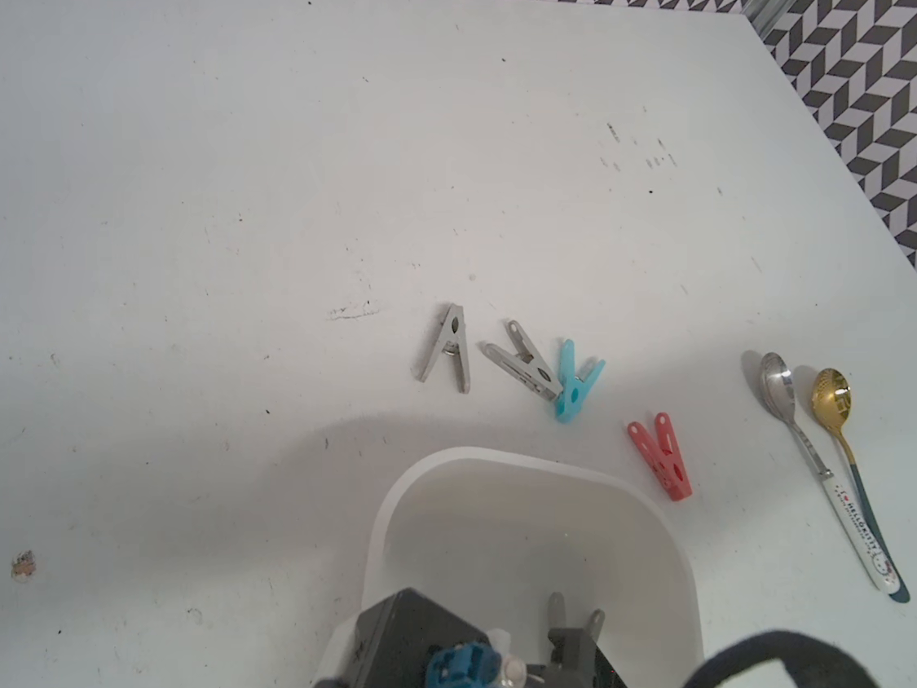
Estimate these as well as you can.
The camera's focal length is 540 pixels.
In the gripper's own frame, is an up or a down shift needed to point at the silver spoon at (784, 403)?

down

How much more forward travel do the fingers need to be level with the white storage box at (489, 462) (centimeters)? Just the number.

16.4

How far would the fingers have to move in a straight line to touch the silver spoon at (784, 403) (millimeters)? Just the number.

437

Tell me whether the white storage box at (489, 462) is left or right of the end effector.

right

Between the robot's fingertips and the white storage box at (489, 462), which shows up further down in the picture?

the robot's fingertips

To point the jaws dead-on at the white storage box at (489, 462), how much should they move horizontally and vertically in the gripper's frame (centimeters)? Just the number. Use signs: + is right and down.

3.5, 7.2

